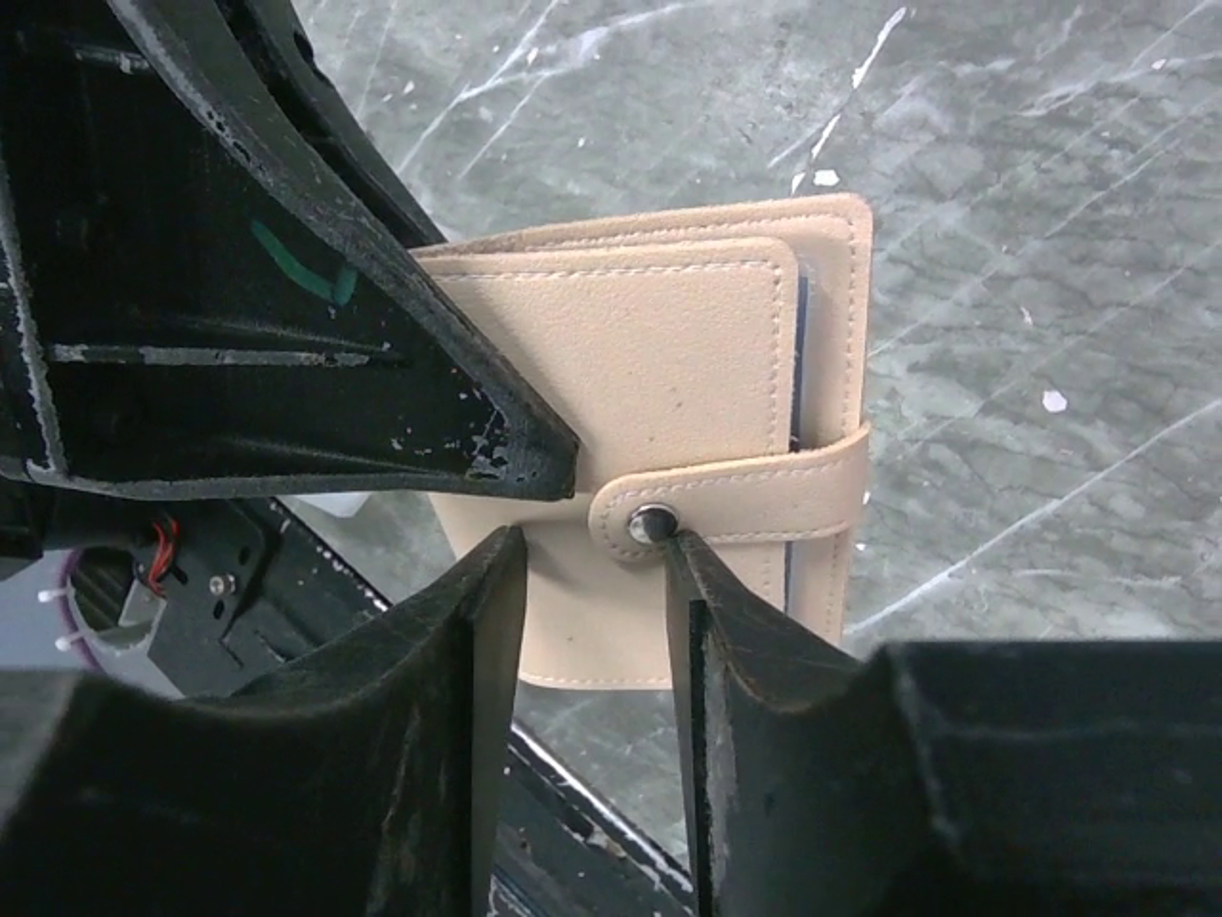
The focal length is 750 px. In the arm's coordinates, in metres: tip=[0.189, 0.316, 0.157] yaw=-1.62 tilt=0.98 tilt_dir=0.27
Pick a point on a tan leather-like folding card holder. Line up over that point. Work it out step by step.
Tan leather-like folding card holder: pixel (694, 339)
Where the gripper would land: (609, 538)
Offset right in the image ≈ 0.024 m
Offset up in the image ≈ 0.034 m
Image right, in the arm's axes = (cos(yaw), sin(yaw)) = (cos(-1.62), sin(-1.62)) = (-0.049, -0.999)
Image up, in the arm's axes = (-sin(yaw), cos(yaw)) = (0.999, -0.049)
Move = offset right * image right + offset up * image up = 0.024 * (-0.049, -0.999) + 0.034 * (0.999, -0.049) = (0.033, -0.026) m
Target = tip + move = (0.189, 0.316) + (0.033, -0.026) = (0.222, 0.290) m
Length of the move = sqrt(0.033^2 + (-0.026)^2) = 0.042 m
Lined up to begin with (within 0.02 m)? 0.042 >= 0.02, so no
